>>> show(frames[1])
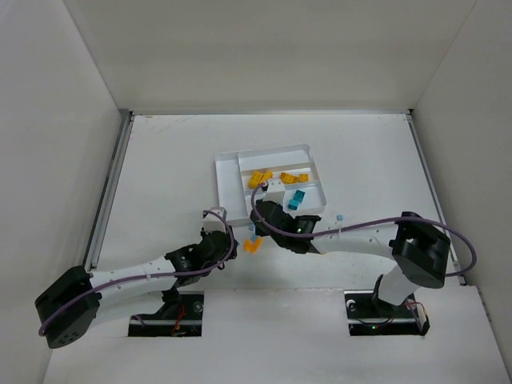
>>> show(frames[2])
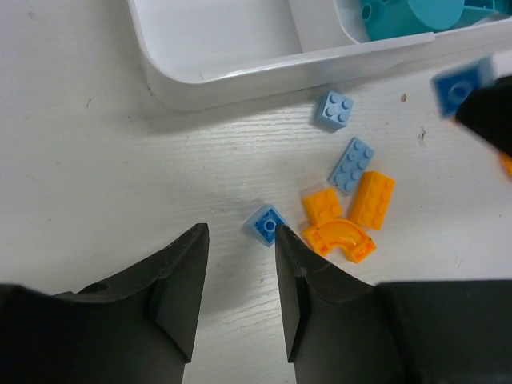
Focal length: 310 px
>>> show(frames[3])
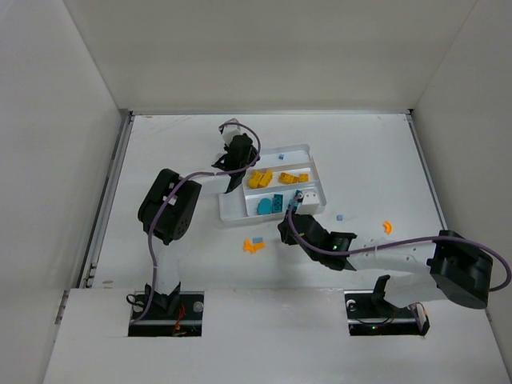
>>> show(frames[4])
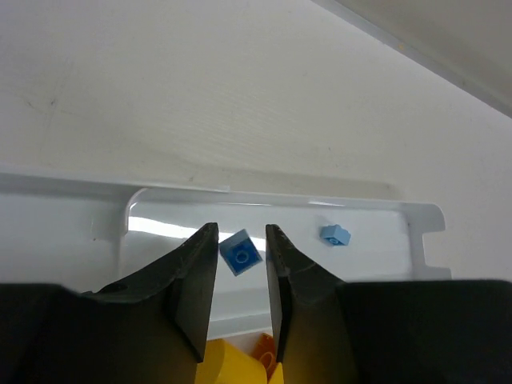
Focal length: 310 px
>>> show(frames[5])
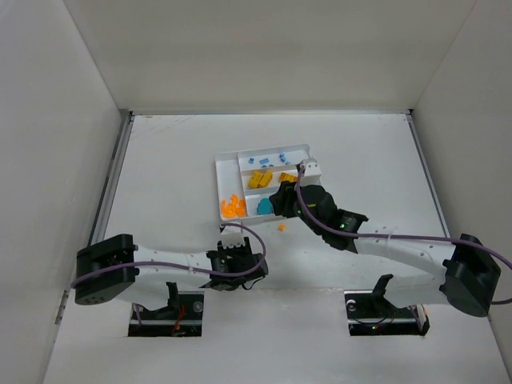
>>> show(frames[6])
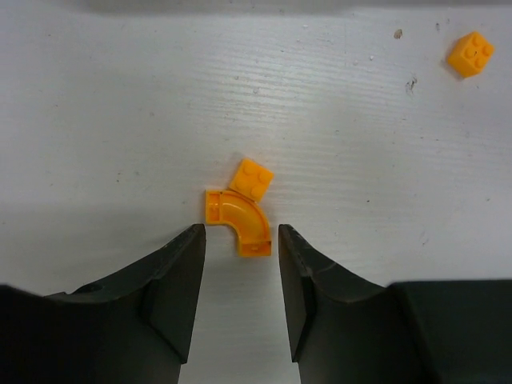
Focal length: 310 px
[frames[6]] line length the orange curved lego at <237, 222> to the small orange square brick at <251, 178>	0.02 metres
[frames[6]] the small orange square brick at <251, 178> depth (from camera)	0.15 metres
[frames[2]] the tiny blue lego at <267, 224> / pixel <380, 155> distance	0.08 metres
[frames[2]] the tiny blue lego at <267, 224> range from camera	0.16 metres
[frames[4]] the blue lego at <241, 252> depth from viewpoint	0.15 metres
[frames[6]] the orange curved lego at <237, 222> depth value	0.15 metres
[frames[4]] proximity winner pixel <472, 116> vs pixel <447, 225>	Pixel <447, 225>
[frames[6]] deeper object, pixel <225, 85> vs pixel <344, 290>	Pixel <225, 85>
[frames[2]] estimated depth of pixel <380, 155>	0.19 metres
